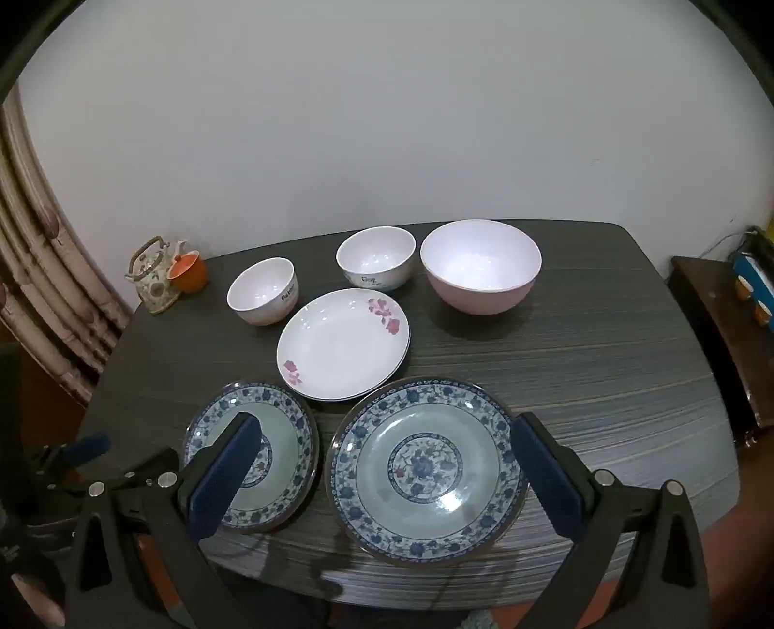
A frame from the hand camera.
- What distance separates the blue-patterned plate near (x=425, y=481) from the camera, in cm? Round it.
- 25cm
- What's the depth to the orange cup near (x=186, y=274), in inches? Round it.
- 19in
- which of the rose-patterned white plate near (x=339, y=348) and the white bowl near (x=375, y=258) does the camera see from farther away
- the white bowl
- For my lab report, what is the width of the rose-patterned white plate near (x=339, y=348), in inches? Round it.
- 6in
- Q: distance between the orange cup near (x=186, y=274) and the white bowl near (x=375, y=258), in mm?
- 372mm
